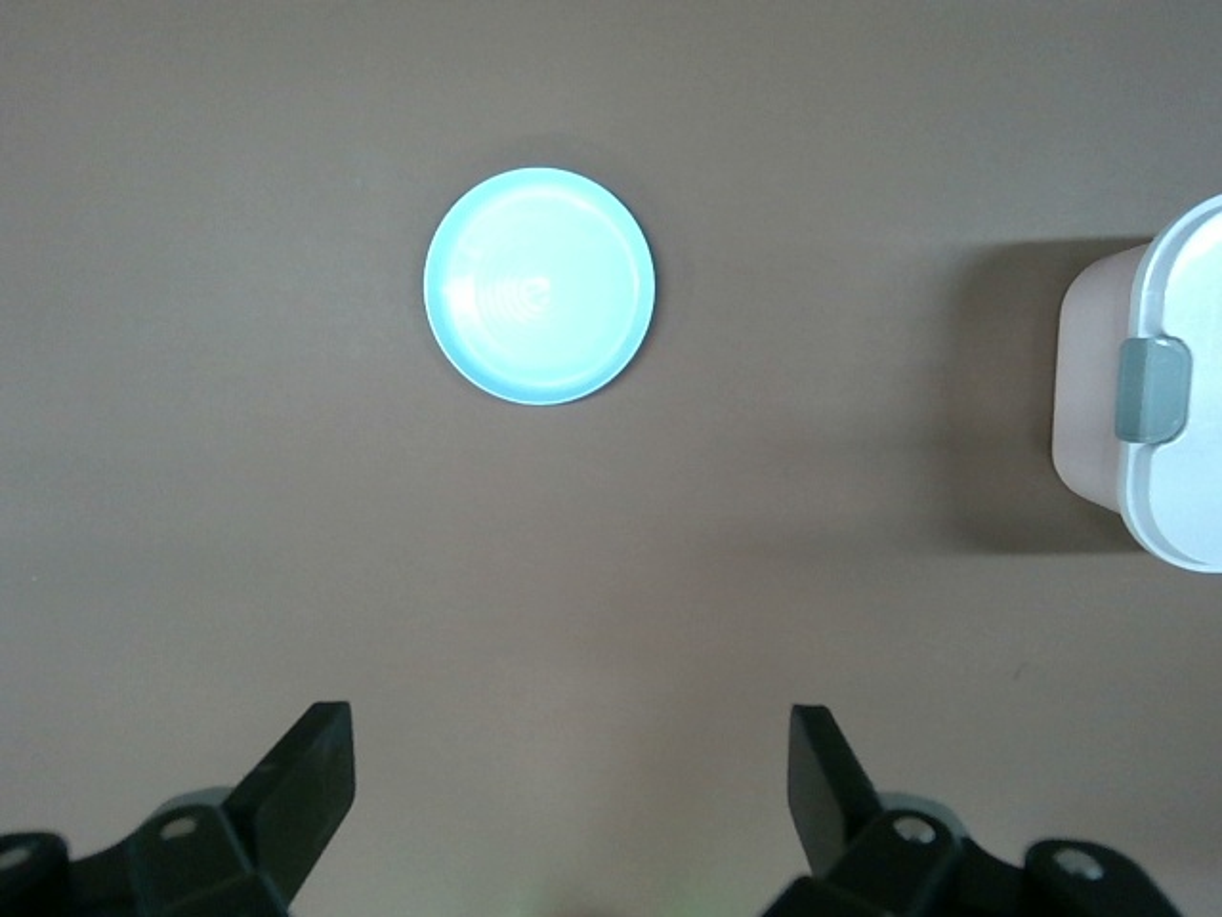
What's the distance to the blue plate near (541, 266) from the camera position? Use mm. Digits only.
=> 602
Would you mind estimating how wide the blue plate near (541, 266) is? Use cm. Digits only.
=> 19
